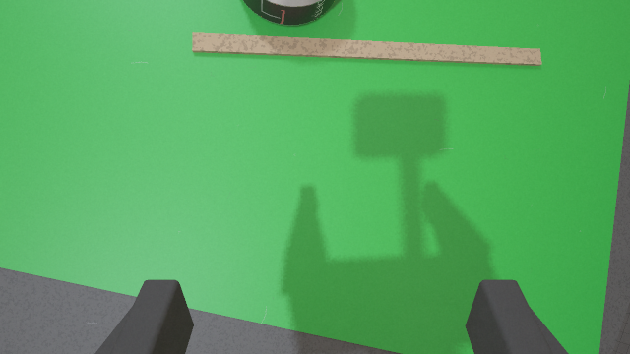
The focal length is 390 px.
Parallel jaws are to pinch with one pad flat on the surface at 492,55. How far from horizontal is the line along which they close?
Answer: Approximately 90 deg
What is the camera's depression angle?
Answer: Approximately 79 deg
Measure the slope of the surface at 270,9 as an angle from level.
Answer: Approximately 90 deg
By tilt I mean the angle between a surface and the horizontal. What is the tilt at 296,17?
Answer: Approximately 90 deg
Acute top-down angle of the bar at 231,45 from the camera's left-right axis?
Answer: Approximately 2 deg
